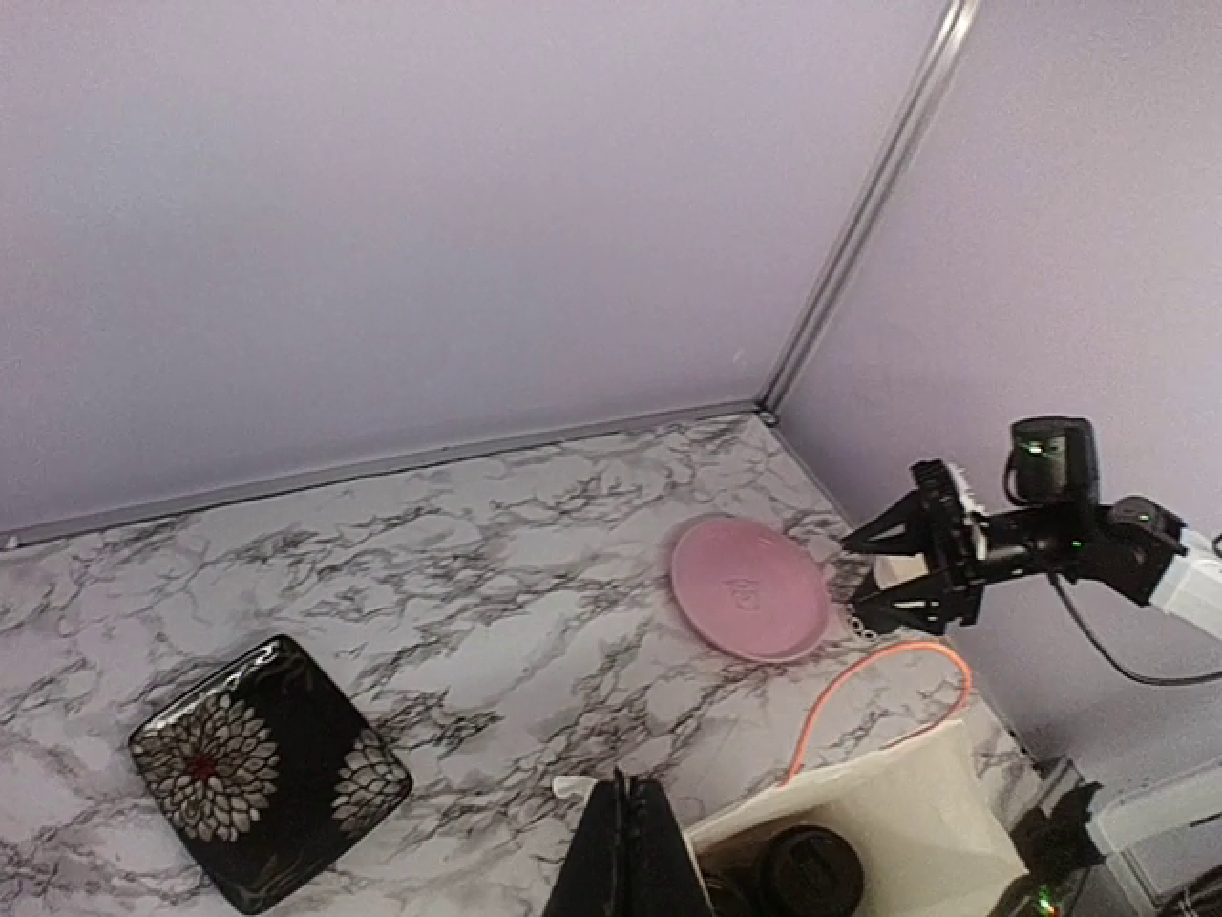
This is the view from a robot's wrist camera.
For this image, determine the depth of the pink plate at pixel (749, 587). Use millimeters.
The pink plate at pixel (749, 587) appears at a camera distance of 743 mm.
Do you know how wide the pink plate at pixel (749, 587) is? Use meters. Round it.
To fit around the pink plate at pixel (749, 587), the fingers should spread 0.20 m.
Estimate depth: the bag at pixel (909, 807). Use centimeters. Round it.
The camera is separated from the bag at pixel (909, 807) by 37 cm.
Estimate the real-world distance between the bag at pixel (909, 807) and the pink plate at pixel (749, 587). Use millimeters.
From the bag at pixel (909, 807) to the pink plate at pixel (749, 587) it is 384 mm.
